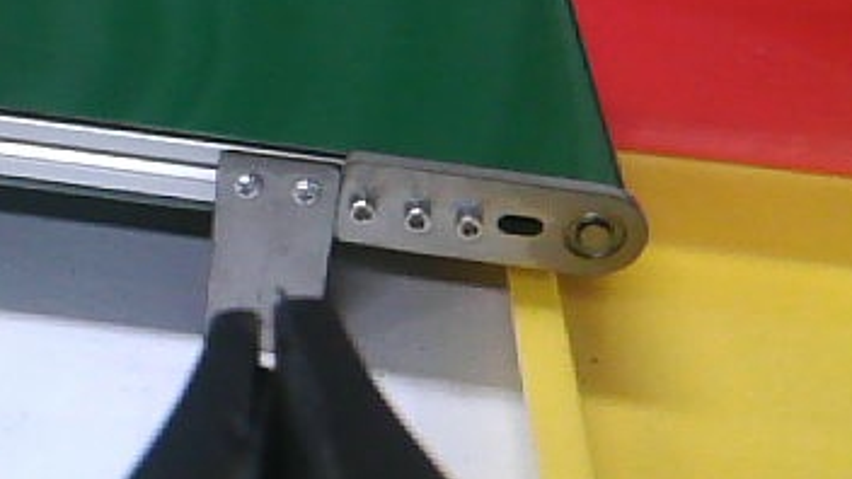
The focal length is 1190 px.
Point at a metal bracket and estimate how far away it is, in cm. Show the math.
Location: (277, 204)
Opposite edges: (213, 246), (327, 258)
Span in pixels = sqrt((327 - 213)^2 + (258 - 246)^2) = 115 px
Physical span ≈ 3.2 cm
Depth = focal length * physical span / span in pixels = 1190 * 3.2 / 115 = 33.1 cm
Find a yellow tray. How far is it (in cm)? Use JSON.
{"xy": [787, 414], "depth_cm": 34.3}
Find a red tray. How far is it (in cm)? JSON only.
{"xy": [766, 30], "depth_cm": 55.4}
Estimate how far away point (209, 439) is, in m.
0.087
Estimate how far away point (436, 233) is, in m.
0.318
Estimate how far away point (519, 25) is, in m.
0.389
